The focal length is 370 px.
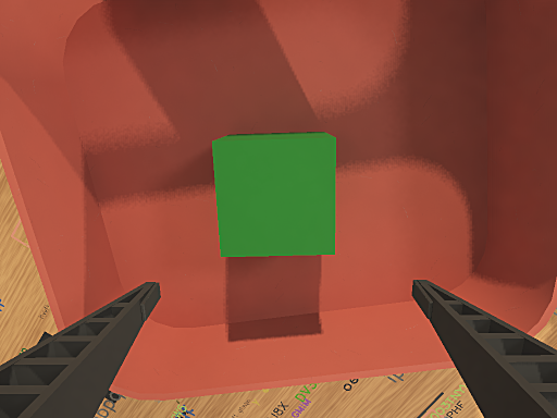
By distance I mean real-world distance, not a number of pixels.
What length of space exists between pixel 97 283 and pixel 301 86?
6.65 inches

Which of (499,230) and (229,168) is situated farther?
(499,230)

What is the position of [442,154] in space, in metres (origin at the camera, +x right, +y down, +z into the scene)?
(0.099, -0.033, 0.223)

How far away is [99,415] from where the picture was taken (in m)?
0.280

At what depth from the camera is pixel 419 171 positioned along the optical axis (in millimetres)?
226

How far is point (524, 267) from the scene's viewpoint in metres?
0.199

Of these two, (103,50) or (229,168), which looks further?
(103,50)

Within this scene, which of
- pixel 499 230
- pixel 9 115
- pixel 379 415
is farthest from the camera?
pixel 379 415

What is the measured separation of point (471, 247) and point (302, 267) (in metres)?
0.110

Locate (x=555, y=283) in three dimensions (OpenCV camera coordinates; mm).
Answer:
(133, 36, 176)

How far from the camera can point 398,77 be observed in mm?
213

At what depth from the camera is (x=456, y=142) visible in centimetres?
22.1

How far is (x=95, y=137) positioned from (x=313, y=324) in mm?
180

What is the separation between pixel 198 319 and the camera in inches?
10.02

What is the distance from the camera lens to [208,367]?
0.212m

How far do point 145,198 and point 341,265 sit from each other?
13.3 cm

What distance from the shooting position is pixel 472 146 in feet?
0.727
